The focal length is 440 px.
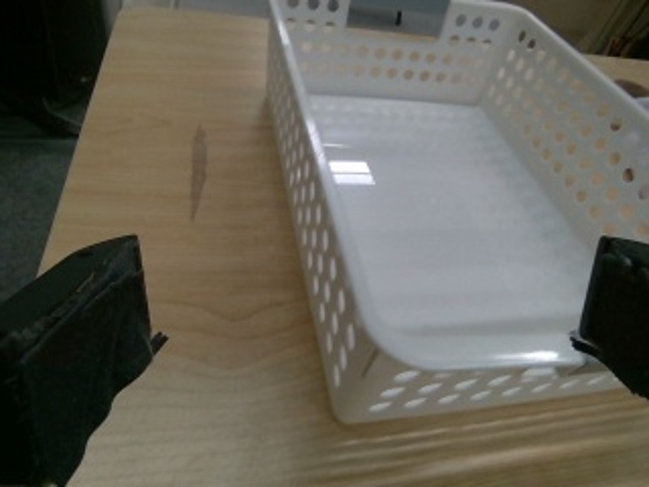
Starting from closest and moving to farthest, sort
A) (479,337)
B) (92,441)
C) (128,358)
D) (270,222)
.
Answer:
(128,358), (92,441), (479,337), (270,222)

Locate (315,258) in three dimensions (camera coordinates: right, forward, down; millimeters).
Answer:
(-4, 198, 7)

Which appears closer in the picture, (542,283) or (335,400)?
(335,400)

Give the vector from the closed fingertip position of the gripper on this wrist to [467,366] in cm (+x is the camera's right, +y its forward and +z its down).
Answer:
(3.1, 0.9, 2.7)

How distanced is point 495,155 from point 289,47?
7.79 inches

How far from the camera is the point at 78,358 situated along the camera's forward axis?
65 mm

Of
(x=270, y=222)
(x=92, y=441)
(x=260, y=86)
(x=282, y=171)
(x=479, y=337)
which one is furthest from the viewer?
(x=260, y=86)

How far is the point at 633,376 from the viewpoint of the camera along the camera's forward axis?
3.08 inches

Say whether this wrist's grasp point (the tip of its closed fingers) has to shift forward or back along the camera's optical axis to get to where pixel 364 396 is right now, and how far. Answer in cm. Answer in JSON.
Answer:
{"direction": "forward", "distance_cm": 4.6}

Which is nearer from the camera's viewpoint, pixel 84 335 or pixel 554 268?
pixel 84 335

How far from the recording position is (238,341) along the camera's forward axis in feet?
0.66

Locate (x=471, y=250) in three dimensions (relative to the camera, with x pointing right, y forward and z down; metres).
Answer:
(0.089, 0.268, 0.004)

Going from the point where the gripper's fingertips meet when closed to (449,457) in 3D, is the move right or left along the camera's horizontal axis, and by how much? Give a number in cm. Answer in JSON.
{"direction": "right", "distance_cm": 4.4}

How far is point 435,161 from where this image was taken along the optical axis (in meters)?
0.33

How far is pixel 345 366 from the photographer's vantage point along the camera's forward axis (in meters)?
0.16

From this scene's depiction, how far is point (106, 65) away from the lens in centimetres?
33.4

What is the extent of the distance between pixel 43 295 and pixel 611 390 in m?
0.26

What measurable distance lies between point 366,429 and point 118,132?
0.24m

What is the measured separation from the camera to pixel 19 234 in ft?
3.20

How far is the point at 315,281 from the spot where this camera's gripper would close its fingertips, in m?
0.09

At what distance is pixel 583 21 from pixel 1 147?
2.17m

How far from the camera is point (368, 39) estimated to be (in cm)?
33.9

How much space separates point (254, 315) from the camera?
213mm

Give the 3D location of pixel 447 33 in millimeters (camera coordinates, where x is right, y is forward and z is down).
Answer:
(97, 348, -167)

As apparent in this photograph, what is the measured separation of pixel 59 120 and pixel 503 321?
51.43 inches

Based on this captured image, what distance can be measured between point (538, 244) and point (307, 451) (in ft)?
0.65

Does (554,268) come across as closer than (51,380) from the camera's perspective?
No
